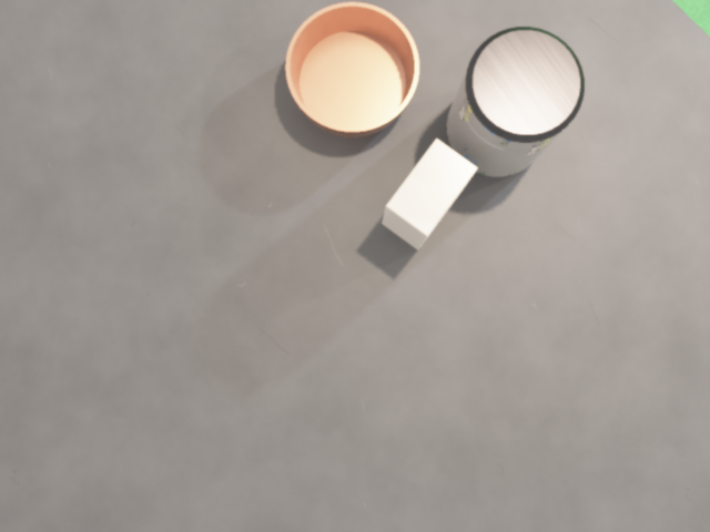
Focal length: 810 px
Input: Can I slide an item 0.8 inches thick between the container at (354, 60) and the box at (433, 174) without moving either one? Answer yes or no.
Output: Yes
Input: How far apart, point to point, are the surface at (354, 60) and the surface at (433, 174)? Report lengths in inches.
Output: 5.3
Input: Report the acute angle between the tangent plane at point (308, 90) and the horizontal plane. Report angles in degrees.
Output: 0
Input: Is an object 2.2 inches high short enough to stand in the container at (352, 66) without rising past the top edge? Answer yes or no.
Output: No
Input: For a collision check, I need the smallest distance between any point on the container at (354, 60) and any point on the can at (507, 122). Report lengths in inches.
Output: 1.1
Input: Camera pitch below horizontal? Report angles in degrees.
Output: 84
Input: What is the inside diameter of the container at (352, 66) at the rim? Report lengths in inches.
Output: 3.5
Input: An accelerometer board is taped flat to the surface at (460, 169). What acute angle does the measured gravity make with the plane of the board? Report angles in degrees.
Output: 90
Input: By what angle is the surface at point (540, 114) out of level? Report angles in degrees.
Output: 0
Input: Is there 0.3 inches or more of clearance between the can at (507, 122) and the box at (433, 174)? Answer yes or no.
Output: Yes
